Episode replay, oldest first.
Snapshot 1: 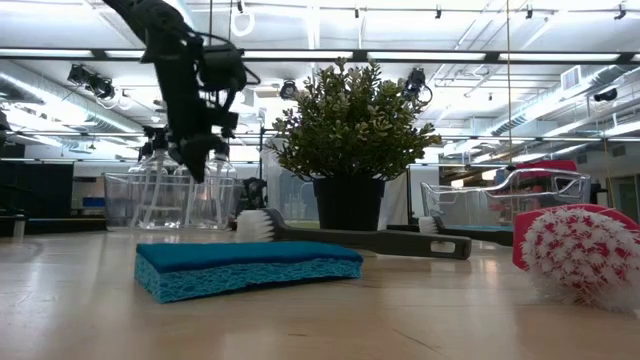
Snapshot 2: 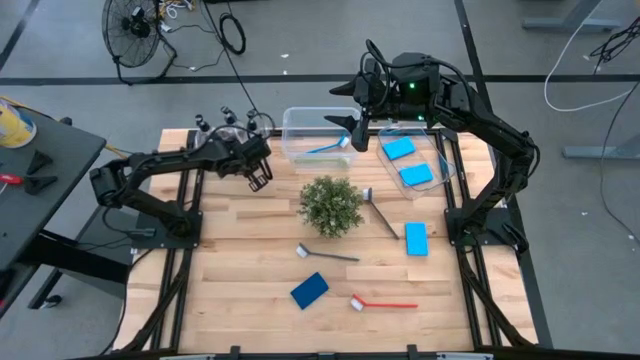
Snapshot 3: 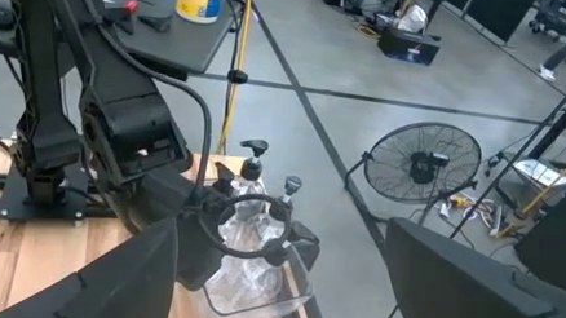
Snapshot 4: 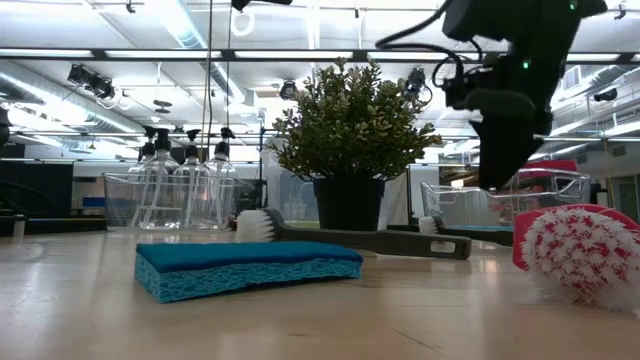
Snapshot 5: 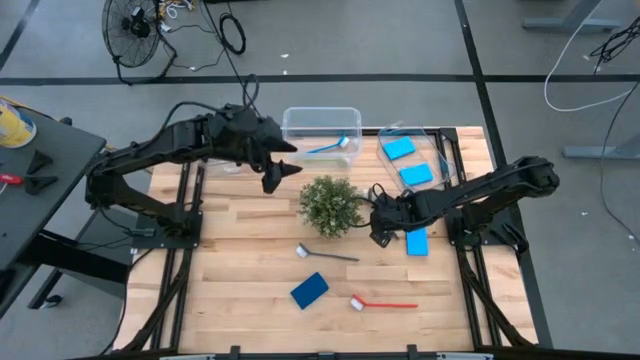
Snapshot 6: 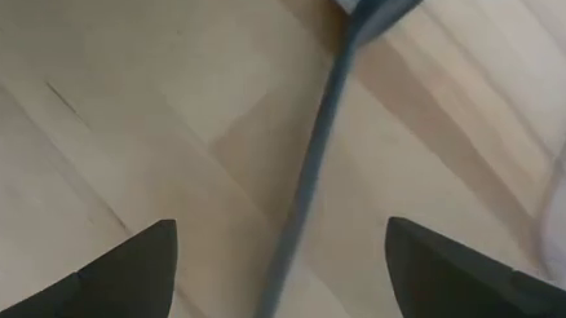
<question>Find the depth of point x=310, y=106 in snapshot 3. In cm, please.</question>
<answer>about 299cm</answer>
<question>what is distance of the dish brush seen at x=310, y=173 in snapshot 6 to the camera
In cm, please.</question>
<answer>about 18cm</answer>
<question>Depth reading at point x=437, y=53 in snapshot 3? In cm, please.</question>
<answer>about 478cm</answer>
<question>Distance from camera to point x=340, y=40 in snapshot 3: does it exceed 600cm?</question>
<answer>no</answer>
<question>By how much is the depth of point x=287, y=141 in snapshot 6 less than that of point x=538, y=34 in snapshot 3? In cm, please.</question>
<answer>655cm</answer>
